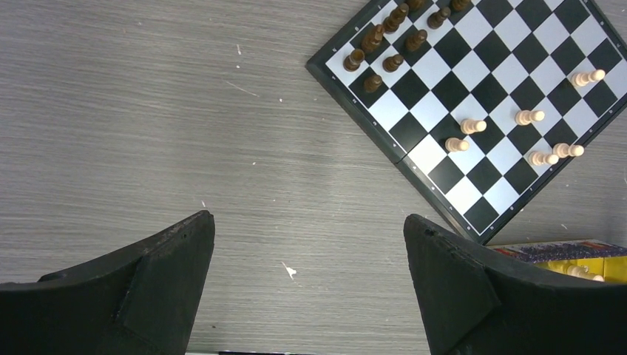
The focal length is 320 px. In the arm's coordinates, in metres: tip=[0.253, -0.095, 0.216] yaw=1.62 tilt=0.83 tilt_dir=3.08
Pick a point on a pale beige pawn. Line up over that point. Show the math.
Pale beige pawn: pixel (565, 151)
Going straight down, the gripper lands at: (288, 186)
Offset right in the image ≈ 0.302 m
Offset up in the image ≈ 0.040 m
Image right, in the arm's axes = (cos(yaw), sin(yaw)) = (cos(1.62), sin(1.62)) = (-0.049, 0.999)
Image up, in the arm's axes = (-sin(yaw), cos(yaw)) = (-0.999, -0.049)
Move = offset right * image right + offset up * image up = 0.302 * (-0.049, 0.999) + 0.040 * (-0.999, -0.049) = (-0.055, 0.300) m
New position = tip + move = (0.253, -0.095) + (-0.055, 0.300) = (0.198, 0.205) m
Distance to move = sqrt((-0.055)^2 + 0.300^2) = 0.305 m
Lined up to begin with (within 0.02 m)? 0.305 >= 0.02, so no
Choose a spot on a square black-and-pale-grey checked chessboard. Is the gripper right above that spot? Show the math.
Square black-and-pale-grey checked chessboard: pixel (492, 66)
Going straight down, the gripper lands at: (288, 186)
Offset right in the image ≈ 0.219 m
Offset up in the image ≈ 0.130 m
Image right, in the arm's axes = (cos(yaw), sin(yaw)) = (cos(1.62), sin(1.62)) = (-0.049, 0.999)
Image up, in the arm's axes = (-sin(yaw), cos(yaw)) = (-0.999, -0.049)
Move = offset right * image right + offset up * image up = 0.219 * (-0.049, 0.999) + 0.130 * (-0.999, -0.049) = (-0.141, 0.212) m
New position = tip + move = (0.253, -0.095) + (-0.141, 0.212) = (0.112, 0.117) m
Distance to move = sqrt((-0.141)^2 + 0.212^2) = 0.255 m
Lined up (within 0.02 m)? 0.255 >= 0.02, so no
